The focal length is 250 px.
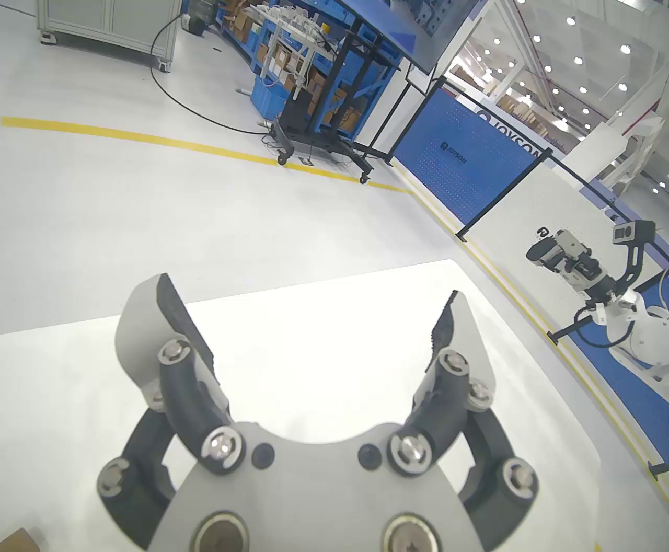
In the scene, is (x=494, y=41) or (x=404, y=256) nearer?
(x=404, y=256)

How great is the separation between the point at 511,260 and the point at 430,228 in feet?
2.923

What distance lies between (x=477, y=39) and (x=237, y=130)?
4351mm

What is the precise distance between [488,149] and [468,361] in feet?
11.011

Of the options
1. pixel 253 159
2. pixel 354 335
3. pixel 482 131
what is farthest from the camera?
pixel 482 131

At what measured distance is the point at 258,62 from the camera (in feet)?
10.678

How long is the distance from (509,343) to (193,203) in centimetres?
138.2

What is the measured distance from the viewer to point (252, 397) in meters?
0.239

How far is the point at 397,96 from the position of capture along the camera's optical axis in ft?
8.808

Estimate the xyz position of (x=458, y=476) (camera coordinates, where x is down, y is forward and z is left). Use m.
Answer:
(0.246, 0.299, -0.175)

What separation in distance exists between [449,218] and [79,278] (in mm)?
3336

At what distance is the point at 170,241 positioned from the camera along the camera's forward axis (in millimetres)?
1036

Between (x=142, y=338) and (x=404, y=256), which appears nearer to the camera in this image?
(x=142, y=338)

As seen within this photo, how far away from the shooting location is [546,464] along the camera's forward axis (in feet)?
1.294

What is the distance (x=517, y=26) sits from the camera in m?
3.248

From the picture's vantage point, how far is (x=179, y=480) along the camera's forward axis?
0.174m

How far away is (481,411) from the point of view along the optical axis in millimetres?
77

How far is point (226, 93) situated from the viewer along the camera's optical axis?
93.58 inches

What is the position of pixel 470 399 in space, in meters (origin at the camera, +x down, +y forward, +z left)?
(0.038, 0.078, -0.048)

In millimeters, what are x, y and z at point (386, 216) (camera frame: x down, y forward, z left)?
(-590, 2301, -618)

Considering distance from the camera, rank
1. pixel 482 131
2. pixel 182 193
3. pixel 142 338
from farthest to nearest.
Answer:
1. pixel 482 131
2. pixel 182 193
3. pixel 142 338

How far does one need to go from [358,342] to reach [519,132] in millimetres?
3186

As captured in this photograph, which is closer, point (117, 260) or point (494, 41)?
point (117, 260)
